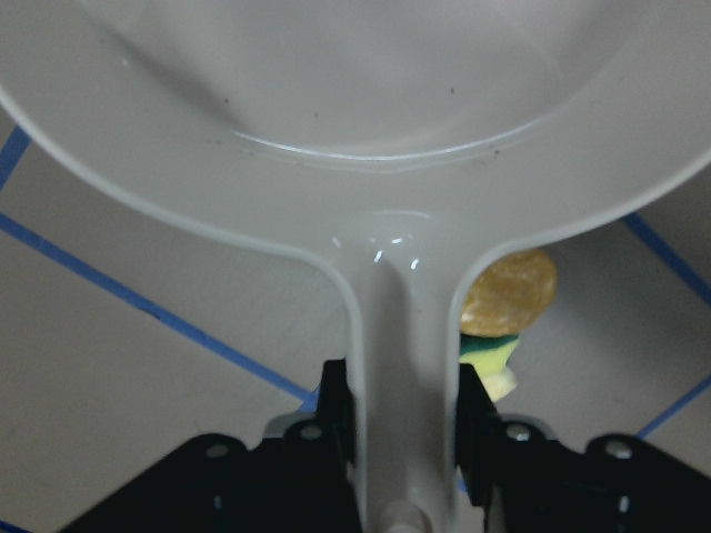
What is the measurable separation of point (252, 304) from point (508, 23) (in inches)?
8.81

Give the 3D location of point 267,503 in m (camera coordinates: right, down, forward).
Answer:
(-0.018, 0.044, 0.095)

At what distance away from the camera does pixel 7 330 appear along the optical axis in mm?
323

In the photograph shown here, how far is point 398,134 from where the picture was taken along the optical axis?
0.618 ft

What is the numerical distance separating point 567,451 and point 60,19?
0.180 meters

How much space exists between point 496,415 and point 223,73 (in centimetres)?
14.0

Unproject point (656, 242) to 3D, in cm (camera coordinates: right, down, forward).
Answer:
(19.1, -1.5, 34.0)

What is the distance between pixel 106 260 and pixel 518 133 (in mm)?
248

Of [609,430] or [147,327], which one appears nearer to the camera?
[147,327]

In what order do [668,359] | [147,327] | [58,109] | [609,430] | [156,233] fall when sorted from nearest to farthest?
[58,109] < [156,233] < [147,327] < [668,359] < [609,430]

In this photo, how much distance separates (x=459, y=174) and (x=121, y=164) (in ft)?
0.347

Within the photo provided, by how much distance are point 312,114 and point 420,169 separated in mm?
43

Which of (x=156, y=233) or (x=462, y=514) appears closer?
(x=462, y=514)

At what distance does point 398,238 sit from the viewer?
16.1cm

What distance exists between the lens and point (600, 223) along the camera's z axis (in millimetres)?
147

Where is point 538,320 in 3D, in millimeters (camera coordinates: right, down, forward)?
(119, 38, 358)

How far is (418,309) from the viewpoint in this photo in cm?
14.8

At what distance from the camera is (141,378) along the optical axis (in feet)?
1.135

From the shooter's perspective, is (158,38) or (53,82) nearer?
(53,82)

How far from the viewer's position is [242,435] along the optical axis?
374 mm

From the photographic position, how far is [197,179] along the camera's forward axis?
0.522 feet

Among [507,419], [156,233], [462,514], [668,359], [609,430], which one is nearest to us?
[507,419]

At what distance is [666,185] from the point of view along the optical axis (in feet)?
0.474
